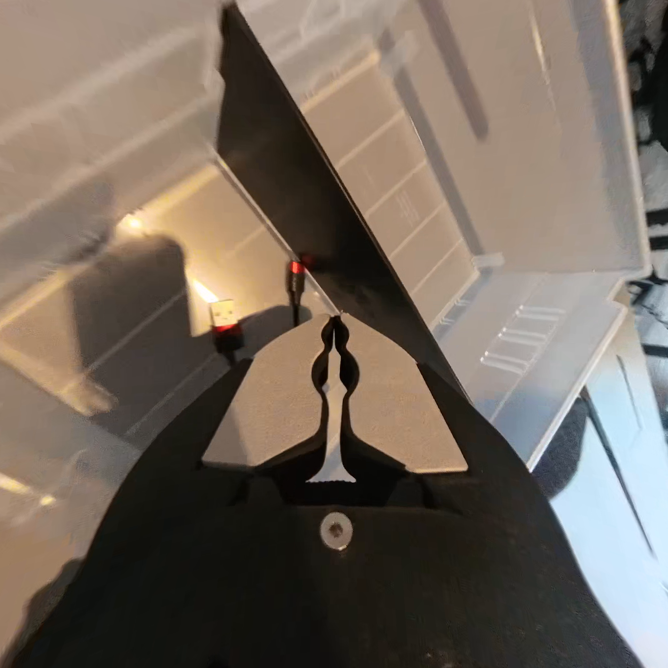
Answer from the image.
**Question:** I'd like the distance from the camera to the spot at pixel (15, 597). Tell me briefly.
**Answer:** Depth: 132 millimetres.

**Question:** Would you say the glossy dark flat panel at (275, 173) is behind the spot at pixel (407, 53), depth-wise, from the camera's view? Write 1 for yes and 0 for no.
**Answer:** 0

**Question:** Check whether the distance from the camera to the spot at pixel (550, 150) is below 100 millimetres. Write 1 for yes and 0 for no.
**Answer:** 0

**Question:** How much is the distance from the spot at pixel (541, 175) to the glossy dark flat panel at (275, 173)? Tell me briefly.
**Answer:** It's about 164 millimetres.

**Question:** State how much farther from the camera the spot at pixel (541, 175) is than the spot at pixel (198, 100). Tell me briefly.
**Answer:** By about 75 millimetres.

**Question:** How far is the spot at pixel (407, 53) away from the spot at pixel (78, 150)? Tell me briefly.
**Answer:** Estimated: 215 millimetres.

